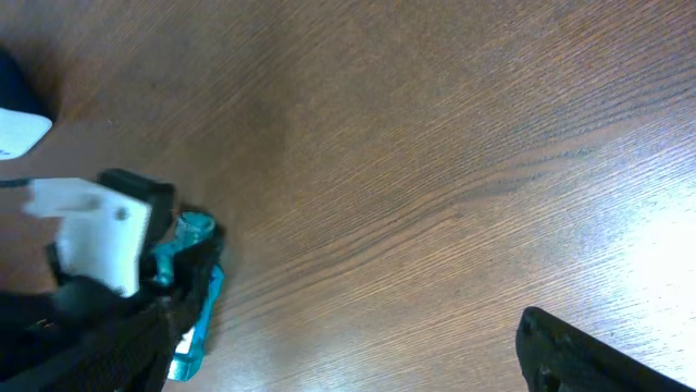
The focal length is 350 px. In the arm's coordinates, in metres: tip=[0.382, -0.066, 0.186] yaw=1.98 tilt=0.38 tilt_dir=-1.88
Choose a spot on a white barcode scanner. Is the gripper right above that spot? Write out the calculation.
White barcode scanner: pixel (25, 119)
Spot straight below the gripper: (416, 197)
Offset right in the image ≈ -0.380 m
Offset up in the image ≈ 0.059 m
Image right, in the arm's axes = (cos(yaw), sin(yaw)) = (cos(1.98), sin(1.98)) = (-0.398, 0.917)
Image up, in the arm's axes = (-sin(yaw), cos(yaw)) = (-0.917, -0.398)
Move = offset right · image right + offset up · image up = -0.380 · (-0.398, 0.917) + 0.059 · (-0.917, -0.398) = (0.097, -0.372) m
Target = tip + move = (0.382, -0.066) + (0.097, -0.372) = (0.479, -0.438) m
Length of the move = √(0.097² + (-0.372)²) = 0.384 m
Lined up (within 0.02 m)? 0.384 ≥ 0.02, so no
